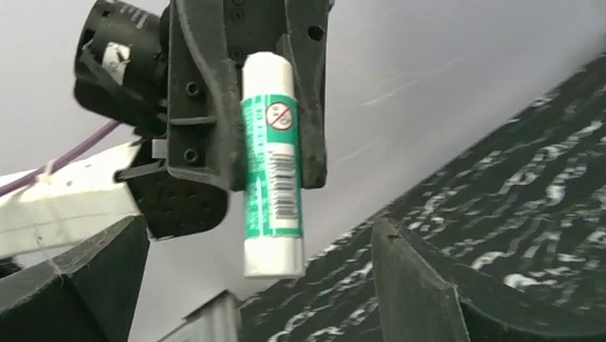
Q: how far away is the point at (221, 45) from the camera in this shot
A: 7.8 inches
Q: Depth of the point at (284, 288) from the viewer?
A: 30.7 inches
Q: From where this photo was taken, how far away is the green-and-white glue stick located at (271, 163)?
A: 6.3 inches
Q: In the actual world, the point at (440, 200) is how far from the green-and-white glue stick located at (271, 163)?
A: 23.8 inches
Q: depth from camera for the point at (368, 263)
A: 28.1 inches
Q: is the point at (280, 258) more distant from the lens than the point at (440, 200)
A: No
Q: Depth estimate for the point at (348, 152), please.
A: 31.1 inches
